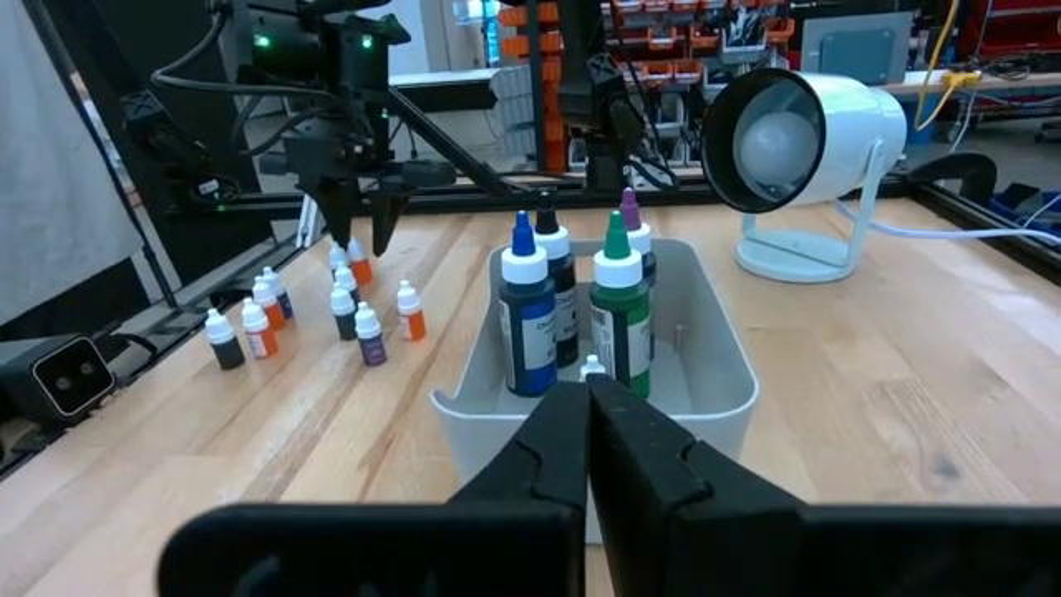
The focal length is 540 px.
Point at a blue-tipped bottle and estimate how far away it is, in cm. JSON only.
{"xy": [528, 291], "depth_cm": 31.3}
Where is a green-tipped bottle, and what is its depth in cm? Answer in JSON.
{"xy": [620, 287], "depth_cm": 29.9}
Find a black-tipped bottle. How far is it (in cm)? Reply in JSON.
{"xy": [551, 232], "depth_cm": 34.0}
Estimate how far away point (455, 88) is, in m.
3.458
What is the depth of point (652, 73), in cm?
207.0
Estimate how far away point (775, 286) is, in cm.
46.9
